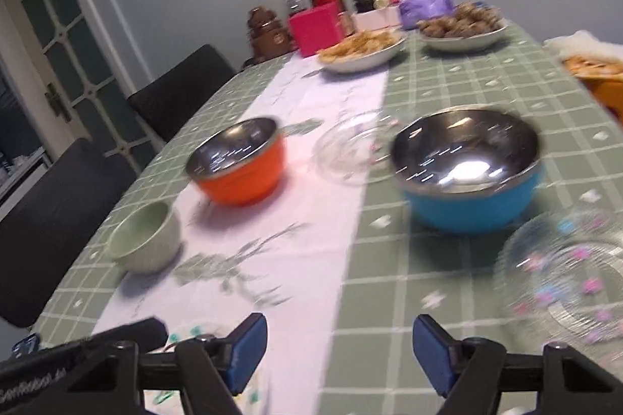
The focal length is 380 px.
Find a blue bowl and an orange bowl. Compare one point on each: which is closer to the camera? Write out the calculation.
Blue bowl: pixel (469, 172), depth ~ 30.8 cm
Orange bowl: pixel (238, 167), depth ~ 38.4 cm
Compare the depths: 30.8 < 38.4
Closer to the camera: blue bowl
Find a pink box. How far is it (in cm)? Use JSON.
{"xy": [320, 27], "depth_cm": 88.2}
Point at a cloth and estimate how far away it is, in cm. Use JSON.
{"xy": [617, 55], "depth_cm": 73.0}
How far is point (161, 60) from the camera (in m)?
1.237
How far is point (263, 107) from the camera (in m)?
0.716
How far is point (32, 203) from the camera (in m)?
0.543
